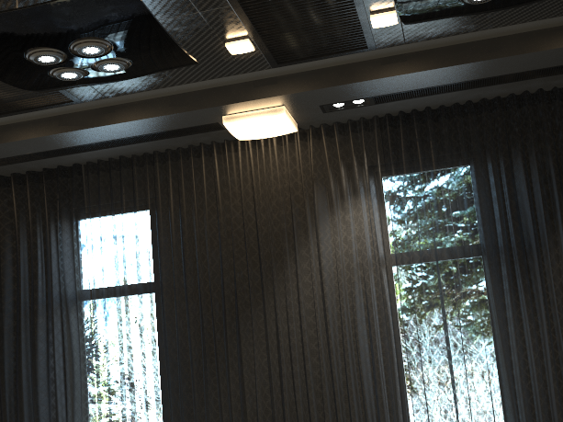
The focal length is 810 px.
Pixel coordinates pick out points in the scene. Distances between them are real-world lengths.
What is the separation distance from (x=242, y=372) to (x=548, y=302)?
2398 millimetres

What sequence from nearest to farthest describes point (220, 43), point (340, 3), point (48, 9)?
1. point (48, 9)
2. point (340, 3)
3. point (220, 43)

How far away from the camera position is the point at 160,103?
20.6ft

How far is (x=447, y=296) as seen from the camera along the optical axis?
20.4 ft

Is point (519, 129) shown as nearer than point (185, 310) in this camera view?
Yes

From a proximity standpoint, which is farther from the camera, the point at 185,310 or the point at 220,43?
the point at 185,310

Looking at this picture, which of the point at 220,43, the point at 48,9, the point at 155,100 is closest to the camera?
the point at 48,9

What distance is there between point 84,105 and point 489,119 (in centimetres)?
315

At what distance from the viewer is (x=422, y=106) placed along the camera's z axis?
665 centimetres

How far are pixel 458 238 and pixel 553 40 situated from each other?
5.20 feet

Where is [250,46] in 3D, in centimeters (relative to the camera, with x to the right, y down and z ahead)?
(-21, -108, 540)

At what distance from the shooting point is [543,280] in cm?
610

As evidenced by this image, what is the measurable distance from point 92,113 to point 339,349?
270 centimetres

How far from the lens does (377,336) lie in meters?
6.38

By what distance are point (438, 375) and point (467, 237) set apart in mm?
1083

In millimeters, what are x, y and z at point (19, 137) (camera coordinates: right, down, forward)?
(-2116, -595, 6486)

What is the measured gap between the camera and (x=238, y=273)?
665 centimetres

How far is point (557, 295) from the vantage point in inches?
239

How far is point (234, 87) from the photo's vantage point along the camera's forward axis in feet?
20.2

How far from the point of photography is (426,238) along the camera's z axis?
6.51 metres

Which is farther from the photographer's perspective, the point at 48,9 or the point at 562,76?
the point at 562,76

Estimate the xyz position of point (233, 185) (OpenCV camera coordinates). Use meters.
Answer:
(-0.40, -0.22, 6.85)

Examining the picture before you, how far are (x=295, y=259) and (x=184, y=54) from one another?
245 centimetres
